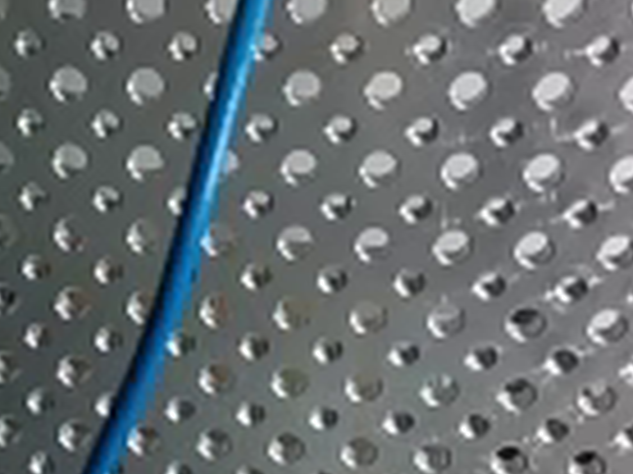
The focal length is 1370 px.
Let me know the depth of the surface at (548, 198). Round it.
Answer: The surface at (548, 198) lies at roughly 36 cm from the camera.
what's the real distance the surface at (548, 198) to the surface at (357, 344)
Round it.
Answer: Going straight from the surface at (548, 198) to the surface at (357, 344) covers 6 cm.
If I'm looking through this camera, how far away is the surface at (321, 407)? Round it.
Answer: The scene depth at the surface at (321, 407) is 38 cm.
How far does the surface at (298, 75) lie from the point of view of this shot? Round it.
Answer: The scene depth at the surface at (298, 75) is 35 cm.
Give me the depth of the surface at (403, 52). Round it.
Answer: The surface at (403, 52) has a depth from the camera of 35 cm.
Estimate, in the real 3D scene, the distance from the surface at (321, 407) to the surface at (298, 75). Round it.
Answer: The actual distance between the surface at (321, 407) and the surface at (298, 75) is close to 9 cm.
